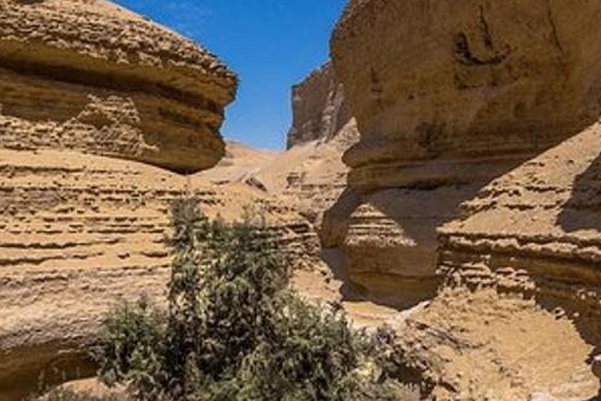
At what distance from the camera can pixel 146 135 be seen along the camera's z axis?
13.1 metres

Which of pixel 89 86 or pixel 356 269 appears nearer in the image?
pixel 89 86

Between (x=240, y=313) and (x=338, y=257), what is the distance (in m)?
9.12

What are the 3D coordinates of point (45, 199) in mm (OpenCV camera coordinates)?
(-3575, -17, 9796)

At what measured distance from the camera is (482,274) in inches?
323

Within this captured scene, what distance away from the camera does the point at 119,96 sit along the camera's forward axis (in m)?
12.7

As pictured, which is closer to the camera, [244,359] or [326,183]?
[244,359]

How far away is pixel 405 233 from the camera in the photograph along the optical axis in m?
14.6

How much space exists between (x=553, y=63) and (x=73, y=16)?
8.34 metres

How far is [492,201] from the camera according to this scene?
9159mm

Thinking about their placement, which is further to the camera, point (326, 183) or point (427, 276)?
point (326, 183)

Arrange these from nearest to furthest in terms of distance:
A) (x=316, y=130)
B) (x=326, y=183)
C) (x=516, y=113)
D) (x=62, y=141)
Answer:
(x=62, y=141) < (x=516, y=113) < (x=326, y=183) < (x=316, y=130)

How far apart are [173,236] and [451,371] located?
482cm

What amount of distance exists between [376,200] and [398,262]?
1.78 metres

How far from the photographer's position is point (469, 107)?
14487 mm

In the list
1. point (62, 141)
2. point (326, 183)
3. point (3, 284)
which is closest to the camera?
point (3, 284)

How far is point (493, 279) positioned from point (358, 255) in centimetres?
766

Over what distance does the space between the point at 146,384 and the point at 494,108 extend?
29.1 feet

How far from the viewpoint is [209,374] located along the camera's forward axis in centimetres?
843

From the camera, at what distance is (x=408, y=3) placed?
1543 centimetres

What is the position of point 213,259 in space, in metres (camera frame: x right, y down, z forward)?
(-1.17, 0.79, 9.57)

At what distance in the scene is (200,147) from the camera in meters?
14.6

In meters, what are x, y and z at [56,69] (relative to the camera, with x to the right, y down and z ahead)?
(-4.16, -2.23, 11.94)
